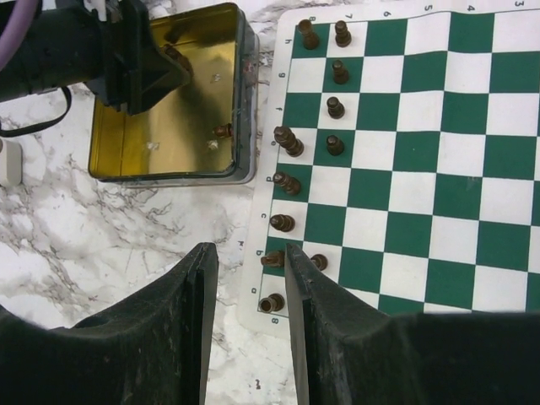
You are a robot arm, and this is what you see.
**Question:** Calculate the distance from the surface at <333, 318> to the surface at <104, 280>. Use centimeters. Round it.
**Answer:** ~41 centimeters

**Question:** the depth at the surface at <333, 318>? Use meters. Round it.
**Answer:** Close to 0.07 meters.

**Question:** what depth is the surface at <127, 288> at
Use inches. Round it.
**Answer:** About 16 inches.

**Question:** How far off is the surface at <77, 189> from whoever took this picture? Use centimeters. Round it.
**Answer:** I'd estimate 46 centimeters.

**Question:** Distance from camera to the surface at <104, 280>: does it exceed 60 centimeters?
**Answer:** No

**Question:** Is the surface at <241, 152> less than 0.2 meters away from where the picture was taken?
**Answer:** No

